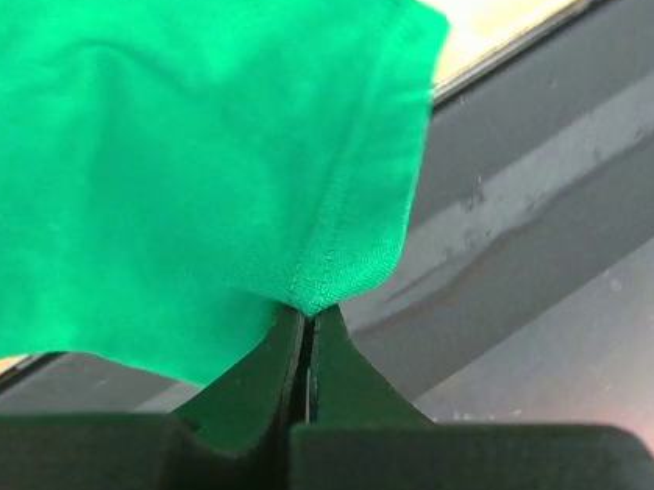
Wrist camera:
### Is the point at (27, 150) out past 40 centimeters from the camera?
no

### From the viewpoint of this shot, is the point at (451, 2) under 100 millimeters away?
no

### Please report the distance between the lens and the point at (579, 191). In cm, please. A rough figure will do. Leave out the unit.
28

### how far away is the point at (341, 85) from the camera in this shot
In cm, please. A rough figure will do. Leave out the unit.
20

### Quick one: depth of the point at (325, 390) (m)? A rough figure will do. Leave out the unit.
0.09

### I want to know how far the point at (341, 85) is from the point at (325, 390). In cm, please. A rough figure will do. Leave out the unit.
13

